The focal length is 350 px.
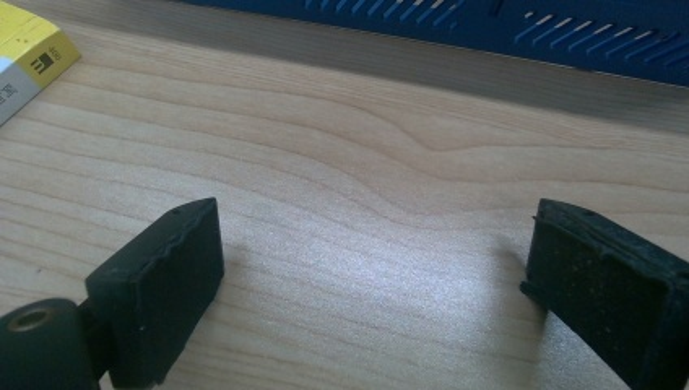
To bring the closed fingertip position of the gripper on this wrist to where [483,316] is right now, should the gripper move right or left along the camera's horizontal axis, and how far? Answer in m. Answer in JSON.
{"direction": "right", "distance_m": 0.029}

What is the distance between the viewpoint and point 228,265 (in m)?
0.101

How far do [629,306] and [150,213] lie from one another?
120 millimetres

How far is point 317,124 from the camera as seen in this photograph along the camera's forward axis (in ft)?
0.408

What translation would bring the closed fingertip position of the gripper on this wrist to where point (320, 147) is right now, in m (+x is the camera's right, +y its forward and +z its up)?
(-0.017, 0.008, 0.023)

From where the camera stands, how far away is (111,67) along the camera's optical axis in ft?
0.452

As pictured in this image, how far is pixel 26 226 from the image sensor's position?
0.106 m

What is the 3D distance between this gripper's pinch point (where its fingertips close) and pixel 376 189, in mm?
8

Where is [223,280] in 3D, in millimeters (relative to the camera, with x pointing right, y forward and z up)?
(-34, 99, -24)

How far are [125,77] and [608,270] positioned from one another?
0.162 meters

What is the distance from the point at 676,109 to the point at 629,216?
0.175 ft

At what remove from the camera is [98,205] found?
110 millimetres

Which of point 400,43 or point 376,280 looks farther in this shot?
point 400,43

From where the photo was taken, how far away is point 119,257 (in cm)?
6.1

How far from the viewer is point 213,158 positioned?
11.8 cm

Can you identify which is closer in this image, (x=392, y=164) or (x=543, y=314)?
(x=543, y=314)

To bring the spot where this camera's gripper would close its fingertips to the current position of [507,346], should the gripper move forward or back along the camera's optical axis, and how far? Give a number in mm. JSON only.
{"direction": "back", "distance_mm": 21}

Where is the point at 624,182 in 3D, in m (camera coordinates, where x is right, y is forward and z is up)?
(0.091, 0.113, 0.004)

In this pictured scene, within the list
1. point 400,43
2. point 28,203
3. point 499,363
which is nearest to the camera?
point 499,363

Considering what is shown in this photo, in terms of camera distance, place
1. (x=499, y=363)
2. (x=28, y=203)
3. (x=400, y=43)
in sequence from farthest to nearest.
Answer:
1. (x=400, y=43)
2. (x=28, y=203)
3. (x=499, y=363)

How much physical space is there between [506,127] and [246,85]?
0.315ft

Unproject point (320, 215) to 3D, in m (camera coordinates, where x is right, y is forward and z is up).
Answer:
(-0.007, 0.108, -0.006)

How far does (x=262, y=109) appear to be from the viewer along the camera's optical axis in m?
0.127

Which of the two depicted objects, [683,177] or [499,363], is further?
[683,177]

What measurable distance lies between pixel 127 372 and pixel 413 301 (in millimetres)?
67

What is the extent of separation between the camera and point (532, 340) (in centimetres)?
9.2
